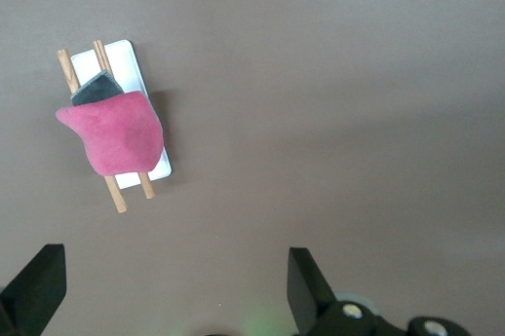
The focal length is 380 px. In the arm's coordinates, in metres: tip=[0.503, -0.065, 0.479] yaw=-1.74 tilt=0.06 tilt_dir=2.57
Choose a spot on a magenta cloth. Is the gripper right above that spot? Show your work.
Magenta cloth: at (119, 129)
Spot straight below the gripper: (202, 121)
Gap right in the image ~ -0.097 m
Gap up in the image ~ 0.017 m (as if seen from straight overhead; perspective puts the point's pixel below the landing spot)
Image right, in the arm's axes = (cos(yaw), sin(yaw)) = (cos(-1.74), sin(-1.74)) = (-0.168, -0.986)
Image up, in the arm's axes = (-sin(yaw), cos(yaw)) = (0.986, -0.168)
Move = gap right * image right + gap up * image up = -0.097 * (-0.168, -0.986) + 0.017 * (0.986, -0.168) = (0.033, 0.093) m
New position = tip + move = (0.503, -0.065) + (0.033, 0.093) = (0.536, 0.028) m
Length of the move = sqrt(0.033**2 + 0.093**2) = 0.099 m
Lined up (within 0.02 m)? 0.099 >= 0.02, so no
